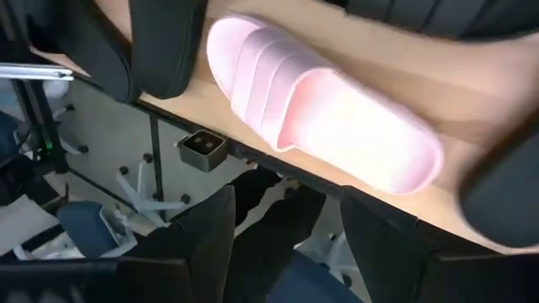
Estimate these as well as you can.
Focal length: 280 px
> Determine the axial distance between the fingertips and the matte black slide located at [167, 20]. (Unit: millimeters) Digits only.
225
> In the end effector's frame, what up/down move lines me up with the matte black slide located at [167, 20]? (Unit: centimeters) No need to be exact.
8 up
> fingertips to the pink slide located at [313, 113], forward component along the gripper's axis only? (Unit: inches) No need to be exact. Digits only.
7
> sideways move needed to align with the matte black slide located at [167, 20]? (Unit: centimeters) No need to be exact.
12 to the left
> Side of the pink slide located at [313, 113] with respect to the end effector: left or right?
right
